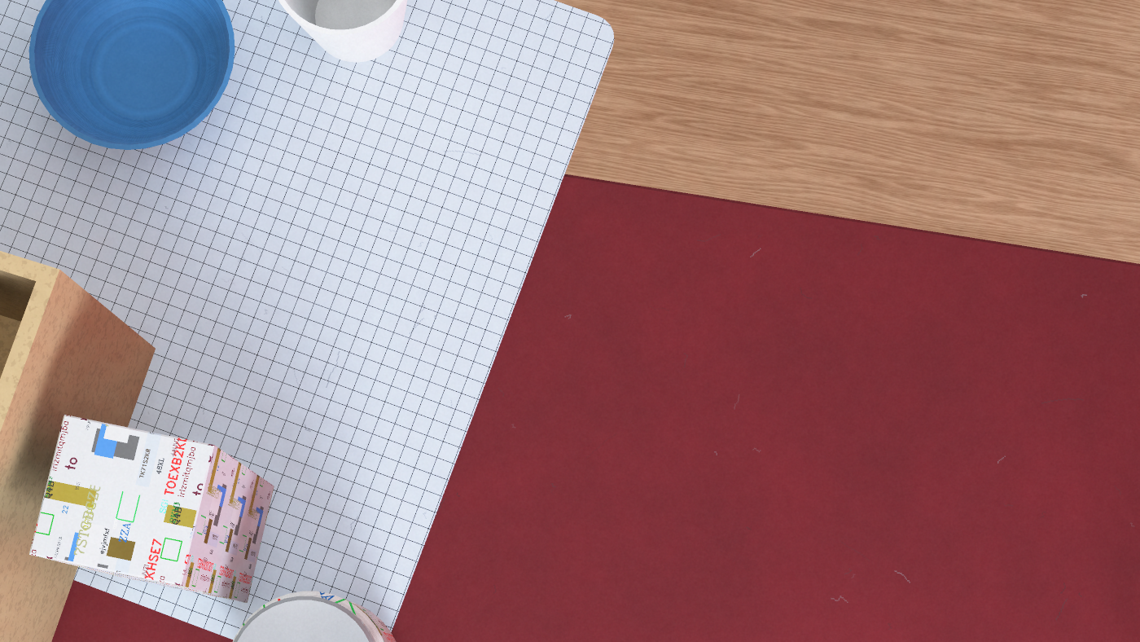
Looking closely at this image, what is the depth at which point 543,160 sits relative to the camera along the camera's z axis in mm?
1161

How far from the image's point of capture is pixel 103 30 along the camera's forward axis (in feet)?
3.832

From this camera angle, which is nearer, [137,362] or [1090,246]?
[137,362]

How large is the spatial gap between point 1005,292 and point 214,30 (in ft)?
1.584

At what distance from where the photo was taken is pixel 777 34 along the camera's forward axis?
216.1 centimetres

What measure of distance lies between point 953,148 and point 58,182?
1216 mm

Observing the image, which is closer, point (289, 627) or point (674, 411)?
point (289, 627)

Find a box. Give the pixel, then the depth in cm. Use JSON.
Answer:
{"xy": [152, 509], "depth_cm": 92.7}

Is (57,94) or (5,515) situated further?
(57,94)

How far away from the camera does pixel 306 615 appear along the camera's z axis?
3.293 feet

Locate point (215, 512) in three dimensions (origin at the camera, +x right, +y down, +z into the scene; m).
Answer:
(-0.173, 0.094, 0.969)

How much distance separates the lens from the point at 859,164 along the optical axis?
2135 mm

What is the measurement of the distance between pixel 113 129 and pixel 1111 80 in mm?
1324

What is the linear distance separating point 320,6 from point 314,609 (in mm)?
373

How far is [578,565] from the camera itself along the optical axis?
1120 millimetres

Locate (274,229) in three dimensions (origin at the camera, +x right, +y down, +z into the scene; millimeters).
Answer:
(-171, -53, 1153)

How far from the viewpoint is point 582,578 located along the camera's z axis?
1119mm

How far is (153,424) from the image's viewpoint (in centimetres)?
113.2
